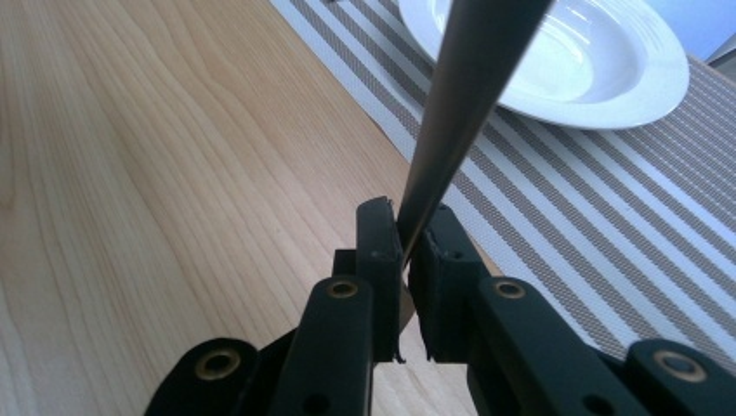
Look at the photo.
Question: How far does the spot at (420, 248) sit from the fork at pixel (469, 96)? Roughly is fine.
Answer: Close to 2 inches.

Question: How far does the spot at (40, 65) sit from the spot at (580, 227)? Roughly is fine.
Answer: Close to 14 inches.

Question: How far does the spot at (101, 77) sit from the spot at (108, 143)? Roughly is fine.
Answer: Close to 2 inches.

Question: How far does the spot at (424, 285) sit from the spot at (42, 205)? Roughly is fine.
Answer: Close to 8 inches.

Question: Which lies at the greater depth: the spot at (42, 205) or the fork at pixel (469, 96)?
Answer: The spot at (42, 205) is the farther one.

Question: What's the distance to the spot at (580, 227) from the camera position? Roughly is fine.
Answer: That's 9 inches.

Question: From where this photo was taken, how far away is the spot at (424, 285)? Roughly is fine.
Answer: I'd say 3 inches.

